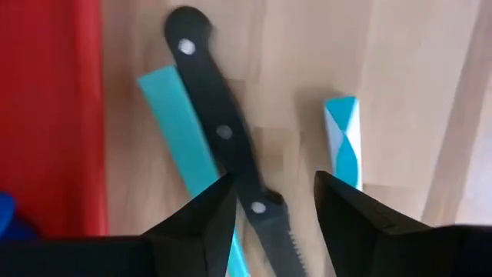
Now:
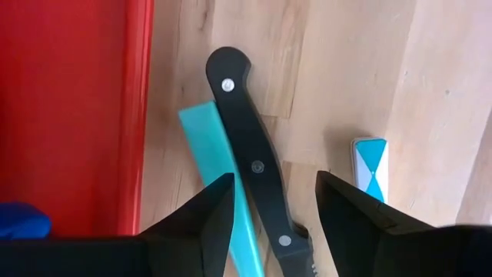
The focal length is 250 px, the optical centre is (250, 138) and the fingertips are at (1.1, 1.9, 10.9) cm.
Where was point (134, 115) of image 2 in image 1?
[90, 83]
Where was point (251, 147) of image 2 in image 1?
[217, 113]
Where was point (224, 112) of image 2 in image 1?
[187, 77]
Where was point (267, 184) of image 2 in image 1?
[237, 151]
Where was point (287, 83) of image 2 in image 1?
[251, 46]
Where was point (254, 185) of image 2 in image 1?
[222, 151]
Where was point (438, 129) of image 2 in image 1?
[410, 84]
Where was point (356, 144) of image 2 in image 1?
[325, 103]
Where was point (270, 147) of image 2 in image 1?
[237, 112]
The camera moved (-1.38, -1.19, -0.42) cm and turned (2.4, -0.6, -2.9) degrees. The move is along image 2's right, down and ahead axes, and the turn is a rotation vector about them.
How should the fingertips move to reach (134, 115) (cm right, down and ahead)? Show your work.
Match in image 1: (90, 83)
Lens distortion: small
Without the rotation = (90, 83) rotated by (-2.4, 0.6, 2.9) degrees = (98, 86)
Parallax in x = 98 - 134 = -36 px
Pixels from centre = 98 - 250 = -152 px
Depth = (focal length · move right - pixels from centre · move ahead) / parallax = (250 · (-1.38) - (-152) · (-0.42)) / (-36) = (-345 - 63.84) / (-36) = -408.84 / (-36) = 11.4 cm
Right of the camera = (x - centre x) · depth / focal length = (134 - 250) · 11.4 / 250 = -5.3 cm
Down from the camera = (y - centre y) · depth / focal length = (115 - 138) · 11.4 / 250 = -1.0 cm
From the fingertips = (right, down, depth) - fingertips = (-5.3, -1.0, 11.4) - (1.1, 1.9, 10.9) = (-6.4, -2.9, 0.5) cm
If I closed now, would that point be between the fingertips? no
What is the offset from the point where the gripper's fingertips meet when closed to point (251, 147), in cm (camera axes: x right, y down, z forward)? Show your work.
Match in image 1: (217, 113)
Lens distortion: small
Without the rotation = (217, 113) rotated by (-2.4, 0.6, 2.9) degrees = (221, 122)
Parallax in x = 221 - 251 = -30 px
Pixels from centre = 221 - 250 = -29 px
Depth = (focal length · move right - pixels from centre · move ahead) / parallax = (250 · (-1.38) - (-29) · (-0.42)) / (-30) = (-345 - 12.18) / (-30) = -357.18 / (-30) = 11.9 cm
Right of the camera = (x - centre x) · depth / focal length = (251 - 250) · 11.9 / 250 = 0.0 cm
Down from the camera = (y - centre y) · depth / focal length = (147 - 138) · 11.9 / 250 = 0.4 cm
From the fingertips = (right, down, depth) - fingertips = (0.0, 0.4, 11.9) - (1.1, 1.9, 10.9) = (-1.1, -1.5, 1.0) cm
If I closed now, would that point be between the fingertips? maybe
